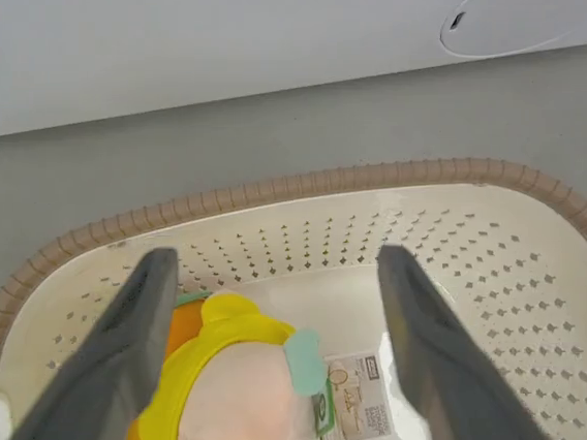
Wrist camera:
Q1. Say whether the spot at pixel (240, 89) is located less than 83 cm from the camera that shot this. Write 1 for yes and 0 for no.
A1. 1

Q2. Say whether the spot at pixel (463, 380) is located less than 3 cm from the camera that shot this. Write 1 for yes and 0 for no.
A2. 0

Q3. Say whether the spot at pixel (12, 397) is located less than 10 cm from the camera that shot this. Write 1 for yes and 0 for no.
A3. 0

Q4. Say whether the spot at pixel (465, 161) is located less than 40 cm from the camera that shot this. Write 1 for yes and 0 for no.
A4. 1

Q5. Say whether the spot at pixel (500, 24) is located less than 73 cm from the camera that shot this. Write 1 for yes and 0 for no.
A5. 1

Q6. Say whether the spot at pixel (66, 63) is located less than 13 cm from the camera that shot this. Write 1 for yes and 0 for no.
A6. 0

